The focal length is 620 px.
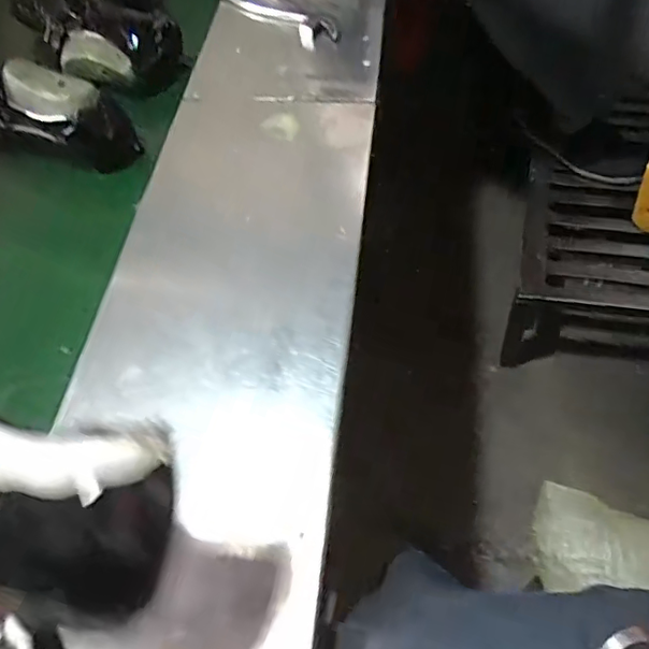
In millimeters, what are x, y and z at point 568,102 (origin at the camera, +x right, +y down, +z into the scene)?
(522, -474, 1261)

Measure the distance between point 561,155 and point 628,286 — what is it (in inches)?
13.46

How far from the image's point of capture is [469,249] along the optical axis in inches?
50.32

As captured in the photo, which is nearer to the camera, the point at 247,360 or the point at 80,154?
the point at 247,360

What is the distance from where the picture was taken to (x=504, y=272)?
1.279 m

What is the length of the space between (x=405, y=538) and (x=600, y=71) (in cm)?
97.9

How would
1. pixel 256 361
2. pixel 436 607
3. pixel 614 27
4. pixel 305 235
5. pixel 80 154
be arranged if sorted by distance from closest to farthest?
pixel 436 607
pixel 256 361
pixel 305 235
pixel 80 154
pixel 614 27

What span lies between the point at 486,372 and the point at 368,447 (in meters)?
0.291

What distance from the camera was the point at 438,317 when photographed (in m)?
1.290

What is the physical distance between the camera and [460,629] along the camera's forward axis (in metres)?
0.415

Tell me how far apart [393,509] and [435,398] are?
0.770 feet

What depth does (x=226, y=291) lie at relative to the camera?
1.803 ft

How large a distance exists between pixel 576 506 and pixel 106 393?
1.504ft

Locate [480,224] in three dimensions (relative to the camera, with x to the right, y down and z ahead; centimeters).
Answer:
(32.7, -21.0, 126.7)

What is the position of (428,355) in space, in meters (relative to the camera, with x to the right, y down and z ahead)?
(0.214, 0.062, 1.272)

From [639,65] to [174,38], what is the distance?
37.11 inches

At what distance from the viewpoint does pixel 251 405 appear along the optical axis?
0.505 m

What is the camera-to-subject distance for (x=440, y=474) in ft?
3.904

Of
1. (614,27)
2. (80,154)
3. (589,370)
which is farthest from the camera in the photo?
(589,370)

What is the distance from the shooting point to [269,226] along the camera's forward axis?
1.901 feet

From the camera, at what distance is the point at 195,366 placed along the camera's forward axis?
0.527 metres

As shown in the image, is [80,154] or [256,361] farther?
[80,154]

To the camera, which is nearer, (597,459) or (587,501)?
(587,501)
